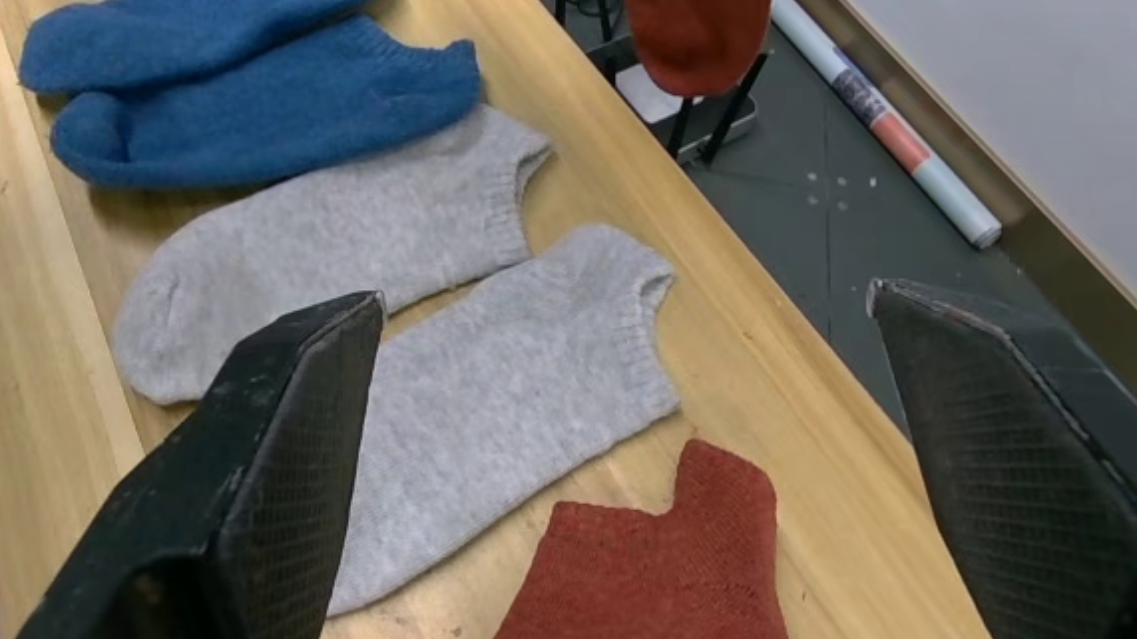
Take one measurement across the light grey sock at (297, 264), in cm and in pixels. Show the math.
Physical size ≈ 18.1 cm
Edges: (114, 342), (538, 164)
Apparent size = √((538 − 114)² + (342 − 164)²) = 460 px
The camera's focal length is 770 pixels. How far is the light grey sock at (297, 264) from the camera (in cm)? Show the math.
Depth = focal length × physical size ÷ apparent size = 770 × 18.1 ÷ 460 = 30.3 cm
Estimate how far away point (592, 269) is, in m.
0.310
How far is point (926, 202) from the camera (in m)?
1.121
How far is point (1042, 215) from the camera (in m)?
1.004
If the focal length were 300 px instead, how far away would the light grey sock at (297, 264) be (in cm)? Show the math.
Depth = focal length × physical size ÷ apparent size = 300 × 18.1 ÷ 460 = 11.8 cm
